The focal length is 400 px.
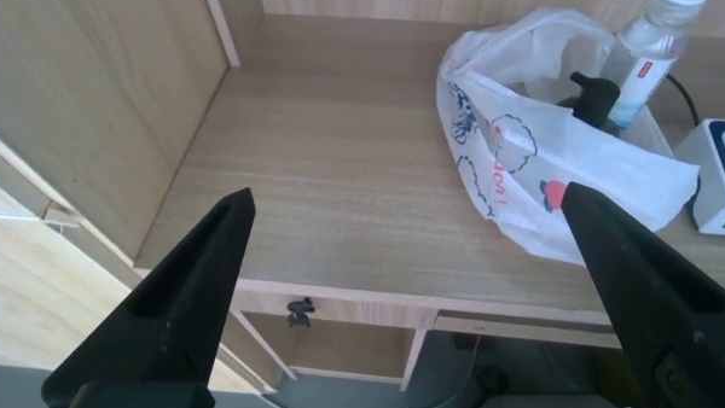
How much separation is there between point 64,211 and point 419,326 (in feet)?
1.224

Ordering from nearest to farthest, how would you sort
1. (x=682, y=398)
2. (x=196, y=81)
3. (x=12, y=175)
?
(x=682, y=398) → (x=12, y=175) → (x=196, y=81)

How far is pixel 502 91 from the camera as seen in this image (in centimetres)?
38.7

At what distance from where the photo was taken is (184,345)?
84mm

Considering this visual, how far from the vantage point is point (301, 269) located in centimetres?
38.7

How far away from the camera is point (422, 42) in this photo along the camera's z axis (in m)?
0.606

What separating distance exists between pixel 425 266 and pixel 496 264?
0.068m

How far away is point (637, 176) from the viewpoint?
11.97 inches

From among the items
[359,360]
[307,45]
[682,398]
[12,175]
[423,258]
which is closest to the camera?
[682,398]

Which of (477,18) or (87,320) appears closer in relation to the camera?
(87,320)

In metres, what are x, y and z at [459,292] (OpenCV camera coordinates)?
(0.089, 0.083, 0.369)

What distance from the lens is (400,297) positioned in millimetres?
375

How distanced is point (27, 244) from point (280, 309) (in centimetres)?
24.3

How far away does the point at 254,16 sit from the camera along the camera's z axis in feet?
2.002

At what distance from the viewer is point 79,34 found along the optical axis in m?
0.313

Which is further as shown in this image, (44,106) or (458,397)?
(458,397)

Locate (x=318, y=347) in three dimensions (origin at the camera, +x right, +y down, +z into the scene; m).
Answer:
(-0.101, 0.325, 0.903)

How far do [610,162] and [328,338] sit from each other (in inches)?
29.31

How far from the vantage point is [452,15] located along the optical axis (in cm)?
62.1

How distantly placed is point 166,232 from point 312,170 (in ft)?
0.542

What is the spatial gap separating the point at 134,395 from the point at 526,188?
34.6 centimetres

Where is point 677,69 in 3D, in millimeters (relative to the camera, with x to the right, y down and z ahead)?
(446, -191, 569)

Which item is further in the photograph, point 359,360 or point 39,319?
point 359,360
